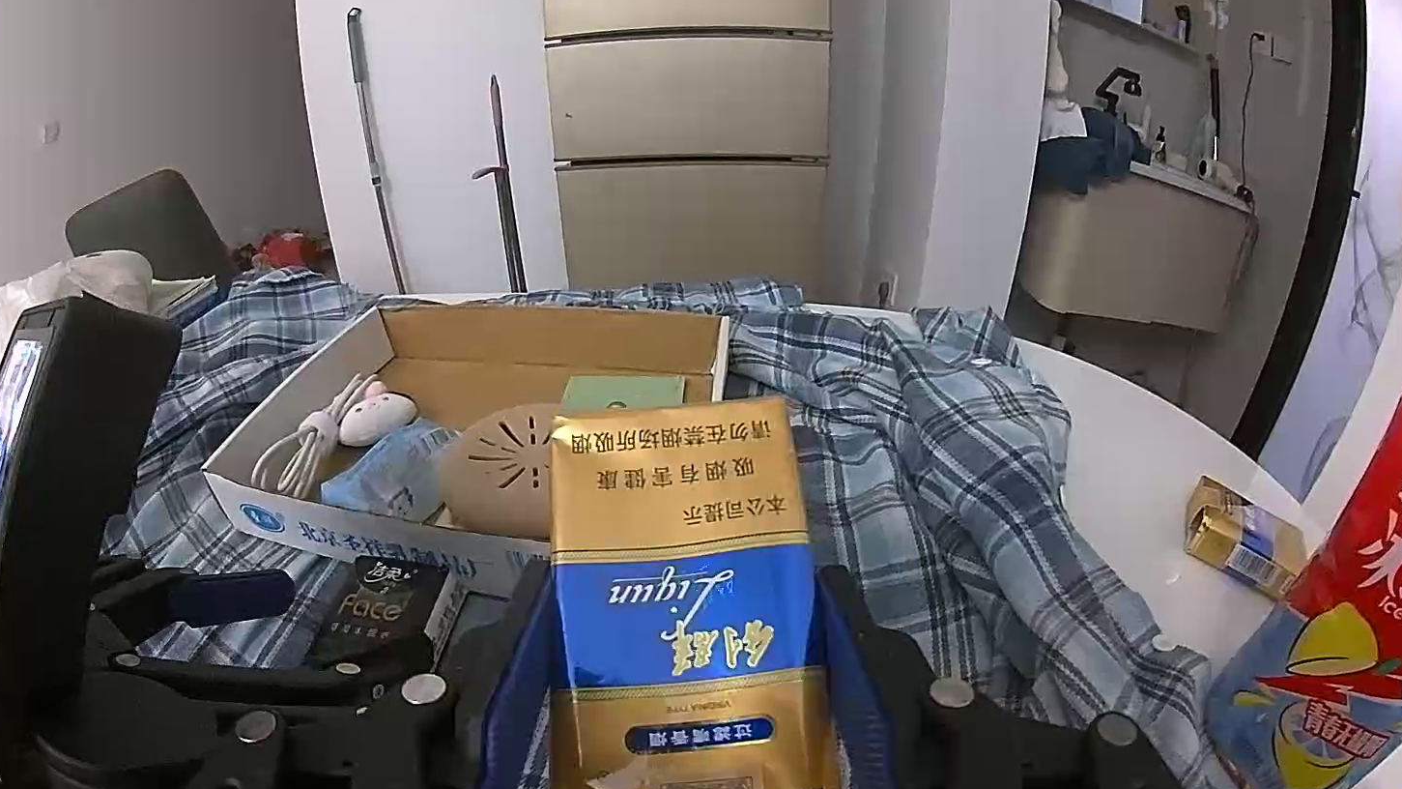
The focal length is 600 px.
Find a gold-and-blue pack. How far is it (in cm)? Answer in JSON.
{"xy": [690, 666], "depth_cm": 10.0}
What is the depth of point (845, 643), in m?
0.093
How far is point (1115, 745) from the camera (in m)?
0.056
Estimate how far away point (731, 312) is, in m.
0.418
